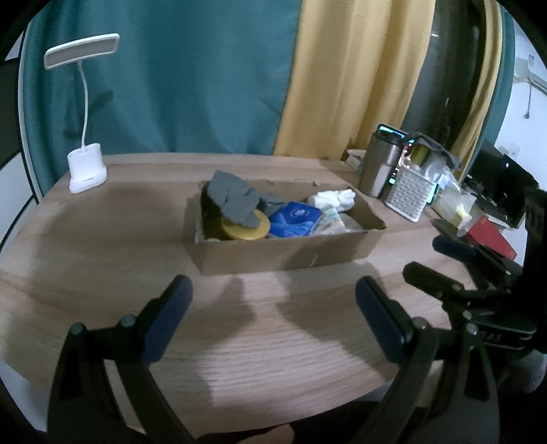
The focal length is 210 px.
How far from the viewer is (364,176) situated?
485mm

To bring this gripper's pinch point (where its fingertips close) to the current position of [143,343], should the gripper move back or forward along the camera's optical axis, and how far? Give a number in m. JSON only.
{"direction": "back", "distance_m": 0.073}

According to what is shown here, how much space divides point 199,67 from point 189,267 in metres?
0.437

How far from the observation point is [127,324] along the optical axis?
6.2 centimetres

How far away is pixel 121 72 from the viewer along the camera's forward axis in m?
0.306

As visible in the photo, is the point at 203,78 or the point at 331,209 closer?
the point at 331,209

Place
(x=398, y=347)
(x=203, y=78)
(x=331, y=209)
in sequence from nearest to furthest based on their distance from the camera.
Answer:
(x=398, y=347) < (x=331, y=209) < (x=203, y=78)

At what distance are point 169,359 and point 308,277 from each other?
201 mm

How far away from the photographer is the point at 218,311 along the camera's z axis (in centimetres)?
21.4

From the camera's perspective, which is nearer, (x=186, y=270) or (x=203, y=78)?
(x=186, y=270)

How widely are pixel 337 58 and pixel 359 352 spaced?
60.3 cm

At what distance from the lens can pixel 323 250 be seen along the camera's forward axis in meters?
0.263

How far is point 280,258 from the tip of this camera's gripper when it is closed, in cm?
12.1

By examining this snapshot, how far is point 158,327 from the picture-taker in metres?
0.070

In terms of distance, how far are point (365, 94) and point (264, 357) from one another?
0.718 metres

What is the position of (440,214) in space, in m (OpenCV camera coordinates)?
(0.491, -0.018, 0.468)

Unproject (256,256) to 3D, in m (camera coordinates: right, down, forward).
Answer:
(-0.018, 0.041, 0.236)

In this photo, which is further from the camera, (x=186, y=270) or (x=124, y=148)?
(x=124, y=148)

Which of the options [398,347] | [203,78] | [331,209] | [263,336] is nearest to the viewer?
[398,347]

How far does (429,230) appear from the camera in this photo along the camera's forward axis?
1.365 ft

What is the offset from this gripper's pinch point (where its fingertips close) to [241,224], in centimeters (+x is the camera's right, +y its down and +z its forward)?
(-3.1, -3.1, 9.0)

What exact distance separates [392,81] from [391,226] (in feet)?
1.523

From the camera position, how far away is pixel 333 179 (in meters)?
0.532

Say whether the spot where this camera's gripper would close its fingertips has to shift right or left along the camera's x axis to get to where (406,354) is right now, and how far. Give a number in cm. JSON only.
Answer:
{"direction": "right", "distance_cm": 5.1}

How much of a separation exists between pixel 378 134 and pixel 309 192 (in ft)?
0.838

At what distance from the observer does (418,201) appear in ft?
1.316

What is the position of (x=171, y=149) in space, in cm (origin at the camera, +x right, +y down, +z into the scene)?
(-27.6, -19.7, 51.1)
